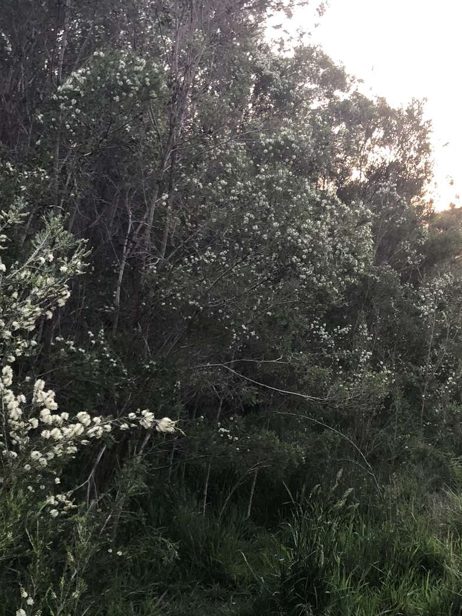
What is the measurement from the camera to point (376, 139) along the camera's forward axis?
528 inches

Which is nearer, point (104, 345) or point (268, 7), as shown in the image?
point (104, 345)

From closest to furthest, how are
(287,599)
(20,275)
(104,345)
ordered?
1. (20,275)
2. (287,599)
3. (104,345)

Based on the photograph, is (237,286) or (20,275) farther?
(237,286)

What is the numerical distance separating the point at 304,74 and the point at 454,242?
13.7 feet

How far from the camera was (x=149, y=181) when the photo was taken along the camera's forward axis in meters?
7.42

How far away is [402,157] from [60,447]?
1167cm

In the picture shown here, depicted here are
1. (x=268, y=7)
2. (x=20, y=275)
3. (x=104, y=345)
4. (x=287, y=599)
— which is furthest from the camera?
(x=268, y=7)

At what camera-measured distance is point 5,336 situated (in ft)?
8.30

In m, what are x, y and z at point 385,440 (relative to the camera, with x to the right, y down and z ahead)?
(1.70, 1.45, 7.99)

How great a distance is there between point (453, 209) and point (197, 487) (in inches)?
406

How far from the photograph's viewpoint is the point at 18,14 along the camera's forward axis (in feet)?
33.5

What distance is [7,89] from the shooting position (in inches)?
378

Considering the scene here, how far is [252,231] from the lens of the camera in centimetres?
758

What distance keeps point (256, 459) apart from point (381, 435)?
1718 millimetres

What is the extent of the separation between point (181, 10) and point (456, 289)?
215 inches

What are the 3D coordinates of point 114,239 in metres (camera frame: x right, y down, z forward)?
(-1.26, -0.72, 8.54)

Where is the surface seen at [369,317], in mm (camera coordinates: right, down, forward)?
(1839, 132, 9851)

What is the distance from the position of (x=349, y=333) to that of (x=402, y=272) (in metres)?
3.20

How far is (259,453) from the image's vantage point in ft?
23.0

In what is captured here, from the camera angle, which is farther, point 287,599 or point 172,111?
point 172,111

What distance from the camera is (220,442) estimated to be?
7.14m

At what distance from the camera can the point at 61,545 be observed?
217 inches
